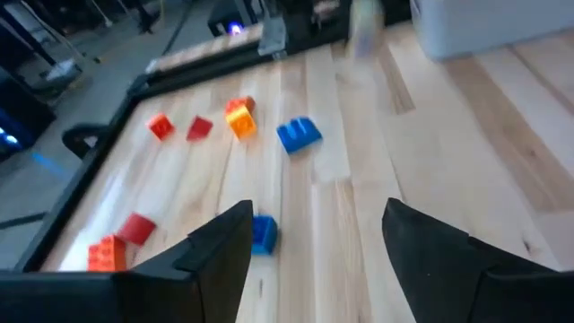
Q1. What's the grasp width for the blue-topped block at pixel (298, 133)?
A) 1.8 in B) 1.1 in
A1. A)

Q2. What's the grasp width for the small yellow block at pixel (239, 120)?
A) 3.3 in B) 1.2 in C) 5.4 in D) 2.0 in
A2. B)

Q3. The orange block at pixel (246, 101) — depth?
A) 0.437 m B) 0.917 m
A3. A)

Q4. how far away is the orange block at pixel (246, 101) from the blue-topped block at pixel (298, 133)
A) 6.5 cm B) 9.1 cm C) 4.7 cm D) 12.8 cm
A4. D)

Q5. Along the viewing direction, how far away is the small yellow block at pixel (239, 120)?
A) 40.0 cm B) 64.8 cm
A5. A)

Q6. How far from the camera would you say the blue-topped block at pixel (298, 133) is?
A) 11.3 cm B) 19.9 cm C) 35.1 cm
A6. C)

